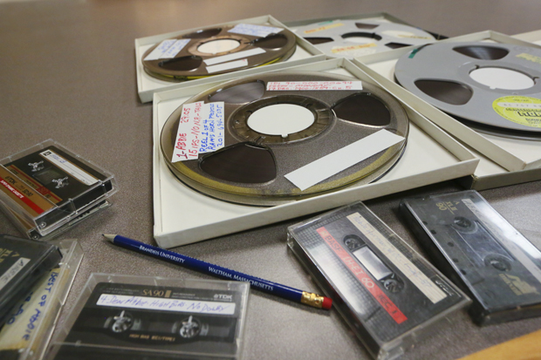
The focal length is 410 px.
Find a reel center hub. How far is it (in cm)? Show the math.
Position in the image: (281, 119)
Endpoints: (247, 122), (314, 117)
Apparent size = √((314 − 247)² + (122 − 117)²) = 67 px
Real size ≈ 7.4 cm
Distance from the camera = focal length × real size / apparent size = 410 × 7.4 / 67 = 45.3 cm
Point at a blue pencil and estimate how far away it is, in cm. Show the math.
Position in the image: (223, 273)
Endpoints: (105, 236), (332, 304)
Apparent size = √((332 − 105)² + (304 − 236)²) = 237 px
Real size ≈ 17.7 cm
Distance from the camera = focal length × real size / apparent size = 410 × 17.7 / 237 = 30.6 cm
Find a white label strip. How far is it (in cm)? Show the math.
Position in the image: (166, 304)
Endpoints: (98, 299), (234, 309)
Apparent size = √((234 − 98)² + (309 − 299)²) = 136 px
Real size ≈ 9.6 cm
Distance from the camera = focal length × real size / apparent size = 410 × 9.6 / 136 = 28.9 cm
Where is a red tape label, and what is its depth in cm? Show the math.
Position in the image: (362, 276)
Endpoints: (319, 227), (403, 322)
Apparent size = √((403 − 319)² + (322 − 227)²) = 127 px
Real size ≈ 8.9 cm
Distance from the camera = focal length × real size / apparent size = 410 × 8.9 / 127 = 28.7 cm
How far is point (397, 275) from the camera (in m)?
0.294
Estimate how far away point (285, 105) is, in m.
0.478
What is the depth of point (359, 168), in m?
0.361
